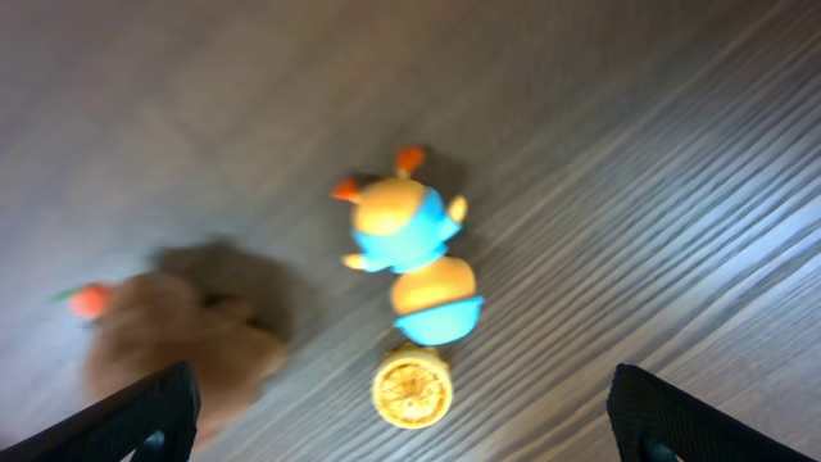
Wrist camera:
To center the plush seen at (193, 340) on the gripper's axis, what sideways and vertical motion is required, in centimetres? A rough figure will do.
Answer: Move the gripper 12 centimetres left and 8 centimetres down.
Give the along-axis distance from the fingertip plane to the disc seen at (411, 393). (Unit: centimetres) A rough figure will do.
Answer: About 13 centimetres along the axis.
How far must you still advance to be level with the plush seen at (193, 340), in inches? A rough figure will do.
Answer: The plush seen at (193, 340): 5 inches.
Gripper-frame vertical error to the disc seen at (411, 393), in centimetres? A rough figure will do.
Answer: For the arm to point straight at the disc seen at (411, 393), its up/down shift in gripper coordinates is 14 centimetres down.
